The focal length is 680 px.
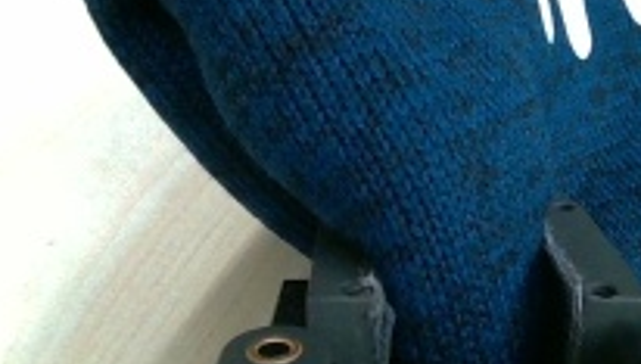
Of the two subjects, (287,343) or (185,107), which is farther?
(185,107)

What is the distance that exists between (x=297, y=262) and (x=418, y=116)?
10.9 cm

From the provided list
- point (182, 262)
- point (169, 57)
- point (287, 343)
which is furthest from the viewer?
point (182, 262)

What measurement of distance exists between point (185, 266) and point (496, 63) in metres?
0.113

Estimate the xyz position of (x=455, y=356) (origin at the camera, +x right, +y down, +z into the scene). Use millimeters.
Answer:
(17, 22, 83)

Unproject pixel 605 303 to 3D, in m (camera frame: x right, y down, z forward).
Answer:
(0.032, 0.014, 0.073)

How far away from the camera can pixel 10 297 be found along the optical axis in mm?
171

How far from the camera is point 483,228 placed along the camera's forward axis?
0.084m

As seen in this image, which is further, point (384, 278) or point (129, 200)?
point (129, 200)

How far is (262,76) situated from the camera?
0.270ft

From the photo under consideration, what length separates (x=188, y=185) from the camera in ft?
0.622

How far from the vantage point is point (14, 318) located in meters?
0.169

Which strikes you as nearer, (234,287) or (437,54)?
(437,54)

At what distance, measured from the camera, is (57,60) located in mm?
196

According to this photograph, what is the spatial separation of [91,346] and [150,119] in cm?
6.3

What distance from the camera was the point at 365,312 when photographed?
7.8 centimetres

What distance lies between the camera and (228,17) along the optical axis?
82 millimetres

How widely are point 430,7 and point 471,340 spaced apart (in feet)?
0.148

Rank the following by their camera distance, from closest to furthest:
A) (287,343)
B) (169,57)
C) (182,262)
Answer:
(287,343)
(169,57)
(182,262)

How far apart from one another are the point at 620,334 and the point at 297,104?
0.046 m

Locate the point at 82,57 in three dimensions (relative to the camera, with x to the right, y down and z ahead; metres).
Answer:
(-0.066, -0.035, 0.197)

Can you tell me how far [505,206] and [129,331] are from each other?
4.61 inches

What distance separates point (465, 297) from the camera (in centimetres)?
8.3
